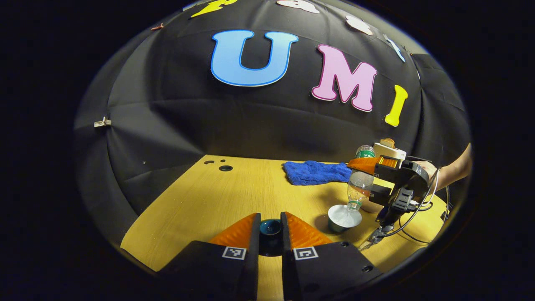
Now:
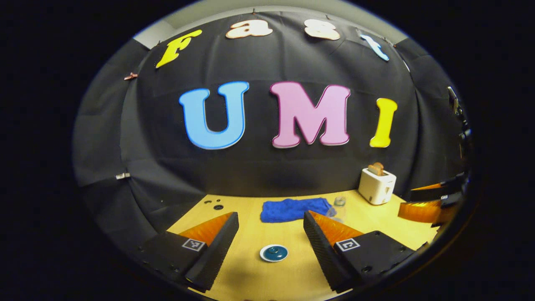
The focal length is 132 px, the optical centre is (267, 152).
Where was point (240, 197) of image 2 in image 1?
[250, 159]
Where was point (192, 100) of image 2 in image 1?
[230, 38]
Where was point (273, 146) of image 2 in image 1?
[312, 95]
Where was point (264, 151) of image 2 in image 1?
[300, 99]
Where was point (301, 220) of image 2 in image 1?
[335, 183]
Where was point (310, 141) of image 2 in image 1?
[344, 100]
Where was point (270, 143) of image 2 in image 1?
[309, 91]
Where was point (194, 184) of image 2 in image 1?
[193, 140]
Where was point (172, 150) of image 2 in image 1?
[179, 89]
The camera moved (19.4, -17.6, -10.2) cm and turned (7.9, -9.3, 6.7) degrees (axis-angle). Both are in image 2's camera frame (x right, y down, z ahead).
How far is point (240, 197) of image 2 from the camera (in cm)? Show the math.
In image 1: (250, 159)
Lens distortion: too large to triangulate
Estimated depth ≈ 73.2 cm
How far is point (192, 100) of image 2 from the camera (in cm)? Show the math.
In image 1: (230, 38)
Lens distortion: too large to triangulate
Estimated depth ≈ 48.3 cm
